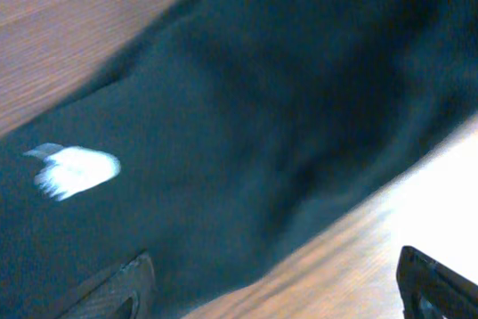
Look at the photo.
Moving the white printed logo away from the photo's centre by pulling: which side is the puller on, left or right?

left

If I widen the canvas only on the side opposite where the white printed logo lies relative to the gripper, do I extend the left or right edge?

right

